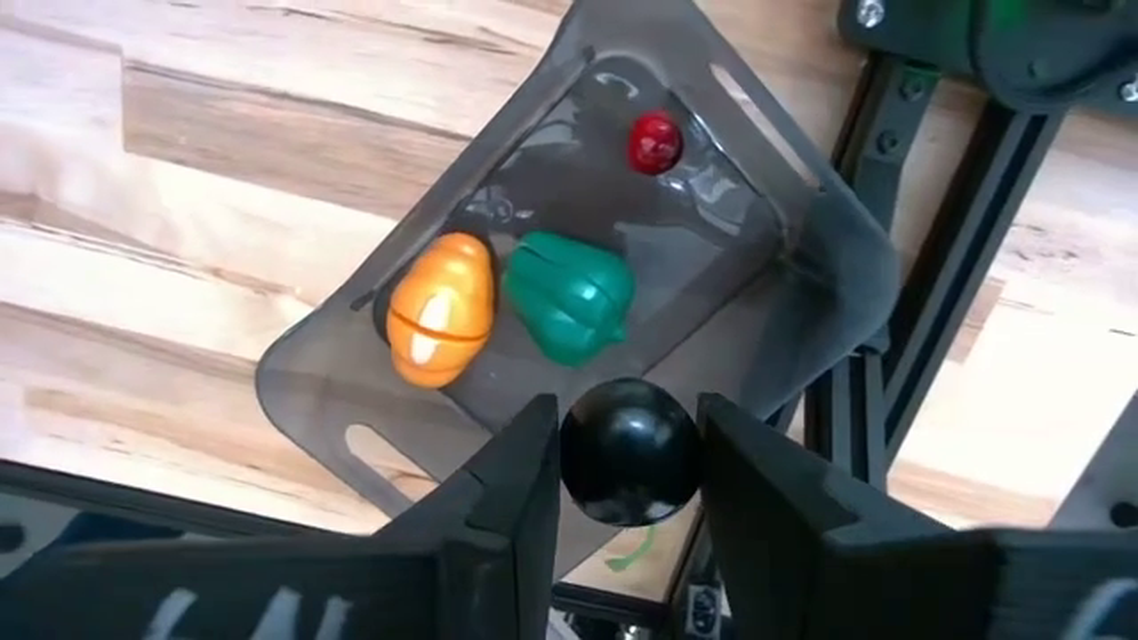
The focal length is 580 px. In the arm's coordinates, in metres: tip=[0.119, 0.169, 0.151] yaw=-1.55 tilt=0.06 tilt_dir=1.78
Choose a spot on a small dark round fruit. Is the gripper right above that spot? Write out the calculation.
Small dark round fruit: at (630, 434)
Where the gripper would land: (636, 418)
Error right in the picture ≈ -0.002 m
Error up in the picture ≈ 0.006 m (as if seen from straight overhead; perspective puts the point's pixel below the landing spot)
Picture right, in the arm's axes = (cos(yaw), sin(yaw)) = (cos(-1.55), sin(-1.55)) = (0.021, -1.000)
Picture up, in the arm's axes = (-sin(yaw), cos(yaw)) = (1.000, 0.021)
Move = error right × picture right + error up × picture up = -0.002 × (0.021, -1.000) + 0.006 × (1.000, 0.021) = (0.006, 0.002) m
Goal = tip + move = (0.119, 0.169) + (0.006, 0.002) = (0.125, 0.171) m
Length of the move = √(0.006² + 0.002²) = 0.006 m
Lined up (within 0.02 m)? 0.006 < 0.02, so yes
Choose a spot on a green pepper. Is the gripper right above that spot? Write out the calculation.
Green pepper: at (566, 278)
Where the gripper would land: (636, 418)
Error right in the picture ≈ -0.024 m
Error up in the picture ≈ -0.010 m (as if seen from straight overhead; perspective puts the point's pixel above the landing spot)
Picture right, in the arm's axes = (cos(yaw), sin(yaw)) = (cos(-1.55), sin(-1.55)) = (0.021, -1.000)
Picture up, in the arm's axes = (-sin(yaw), cos(yaw)) = (1.000, 0.021)
Move = error right × picture right + error up × picture up = -0.024 × (0.021, -1.000) + (-0.010) × (1.000, 0.021) = (-0.011, 0.024) m
Goal = tip + move = (0.119, 0.169) + (-0.011, 0.024) = (0.108, 0.193) m
Length of the move = √((-0.011)² + 0.024²) = 0.026 m
Lined up (within 0.02 m)? 0.026 ≥ 0.02, so no
